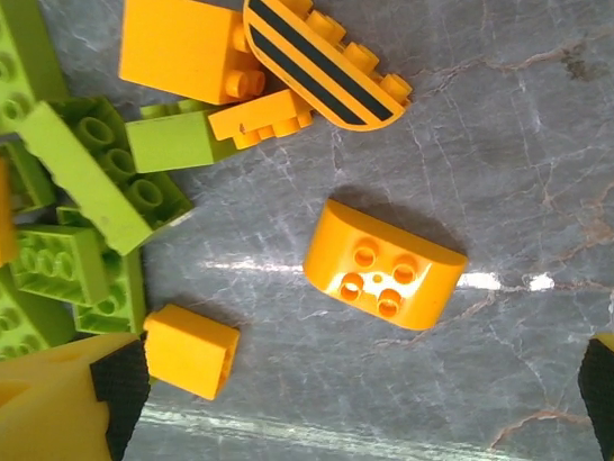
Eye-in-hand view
Q: How much approach distance remains between the fingertips and the glossy orange curved brick near (x=385, y=279)? Answer in centimeters.
A: 6.8 cm
Q: Looking at the image, how far left or right of the fingertips is the glossy orange curved brick near (x=385, y=279)? Answer in centimeters.
A: right 0.9 cm
